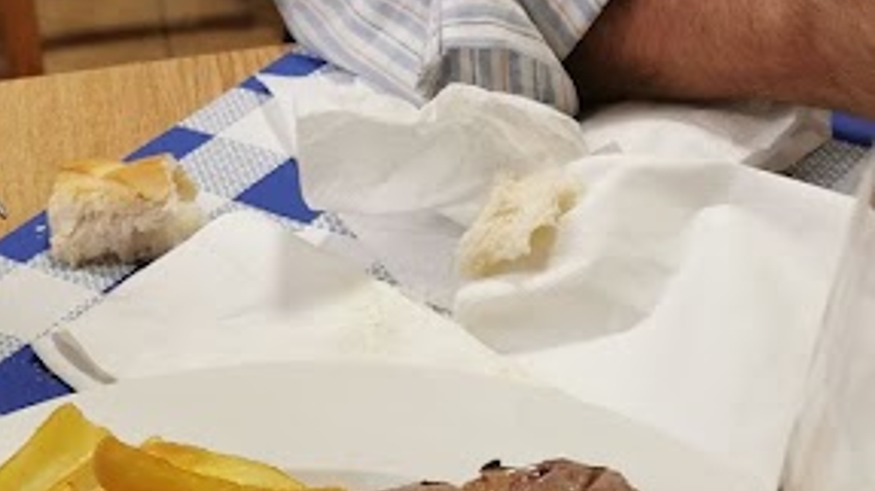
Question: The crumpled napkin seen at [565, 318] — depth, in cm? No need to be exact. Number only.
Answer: 72

